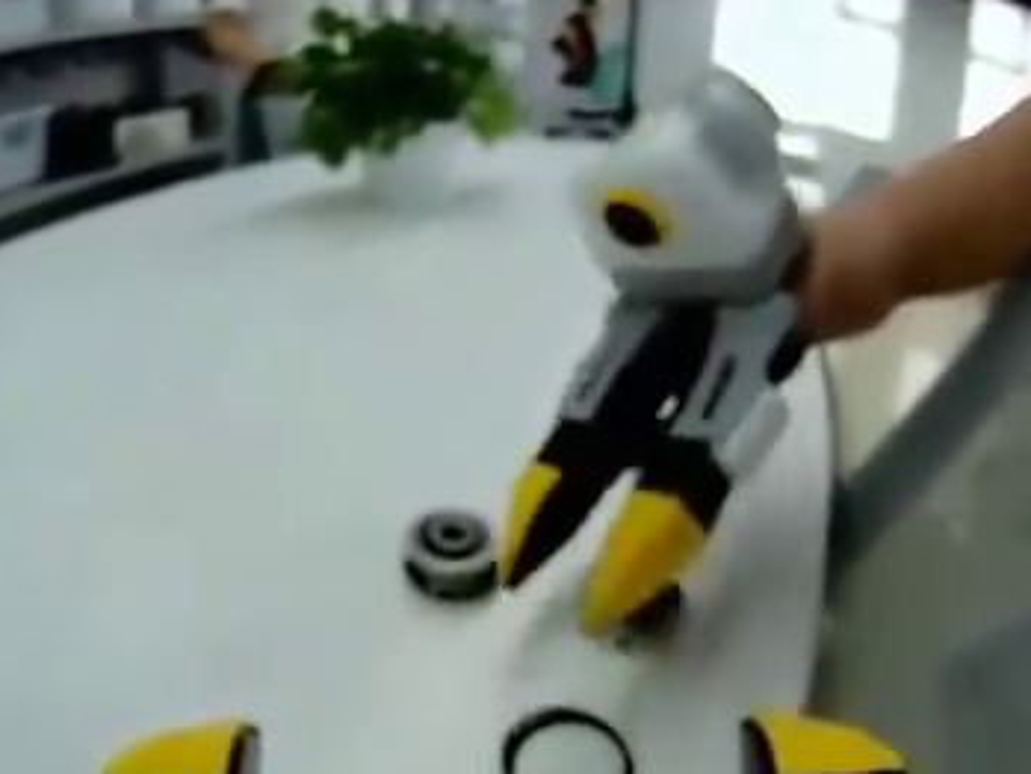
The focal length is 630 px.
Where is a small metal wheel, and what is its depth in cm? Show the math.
Pixel: (450, 565)
Opposite edges: (449, 509), (449, 601)
Size in pixels = 601 − 509 = 92 px
Real size ≈ 4.1 cm
Distance from the camera = focal length × real size / size in pixels = 630 × 4.1 / 92 = 28.1 cm
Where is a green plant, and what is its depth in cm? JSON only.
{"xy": [385, 81], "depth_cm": 73.4}
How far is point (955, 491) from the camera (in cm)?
25.4
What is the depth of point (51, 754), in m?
0.177
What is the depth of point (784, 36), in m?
3.855
